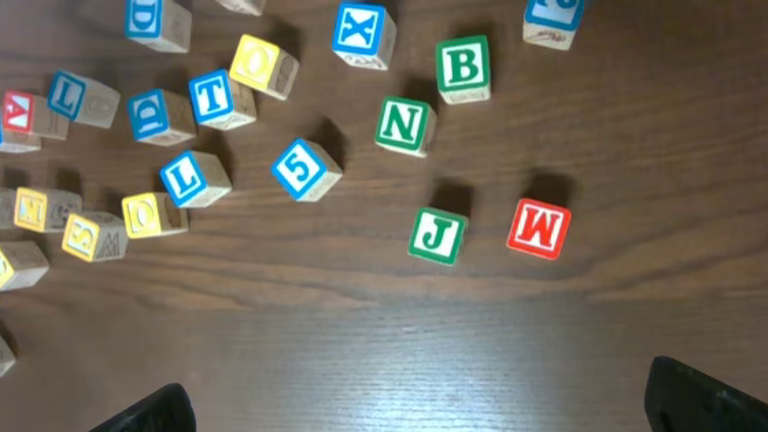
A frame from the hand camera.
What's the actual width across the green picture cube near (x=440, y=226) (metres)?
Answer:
roughly 0.030 m
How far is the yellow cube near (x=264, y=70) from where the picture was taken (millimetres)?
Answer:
roughly 289 mm
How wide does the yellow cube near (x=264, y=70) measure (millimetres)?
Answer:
roughly 39 mm
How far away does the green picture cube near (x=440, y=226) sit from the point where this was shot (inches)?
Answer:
roughly 10.6 in
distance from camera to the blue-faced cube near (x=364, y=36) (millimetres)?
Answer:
roughly 272 mm
